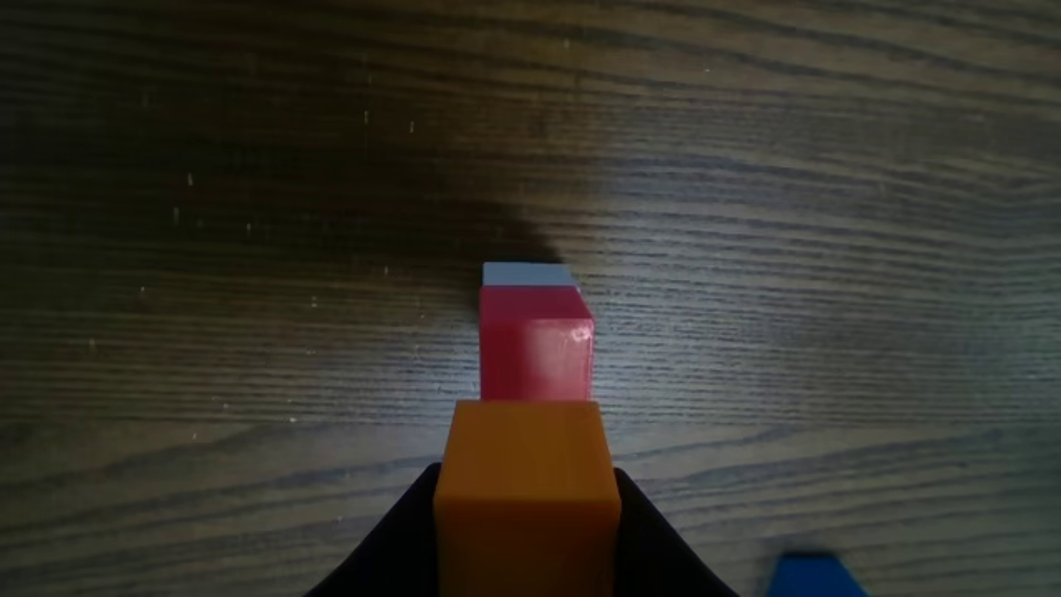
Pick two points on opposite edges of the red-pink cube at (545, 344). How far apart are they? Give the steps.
Real span ≈ 2.5 cm
Edge pixels: (479, 344), (591, 344)
Apparent span = 591 − 479 = 112 px
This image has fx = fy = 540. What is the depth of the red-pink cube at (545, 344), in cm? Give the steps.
Depth = focal length × real span ÷ apparent span = 540 × 2.5 ÷ 112 = 12.1 cm
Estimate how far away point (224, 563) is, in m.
0.191
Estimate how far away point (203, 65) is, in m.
0.145
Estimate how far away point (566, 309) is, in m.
0.126
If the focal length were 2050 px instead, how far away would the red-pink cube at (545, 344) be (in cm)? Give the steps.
Depth = focal length × real span ÷ apparent span = 2050 × 2.5 ÷ 112 = 45.8 cm
